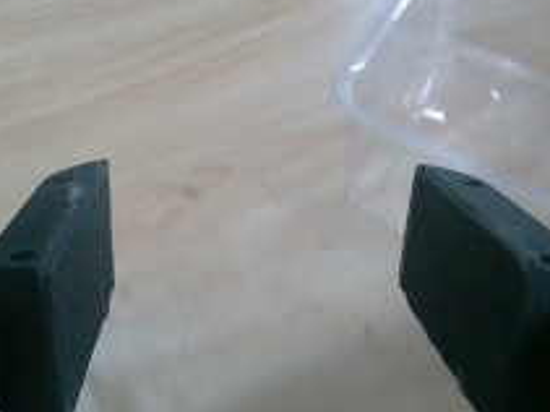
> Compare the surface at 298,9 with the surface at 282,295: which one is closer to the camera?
It's the surface at 282,295.
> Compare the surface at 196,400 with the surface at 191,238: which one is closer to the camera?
It's the surface at 196,400.
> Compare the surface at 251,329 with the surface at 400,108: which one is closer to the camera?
It's the surface at 251,329.
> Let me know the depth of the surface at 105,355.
It's 191 millimeters away.
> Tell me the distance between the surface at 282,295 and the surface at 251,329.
Around 18 millimeters.
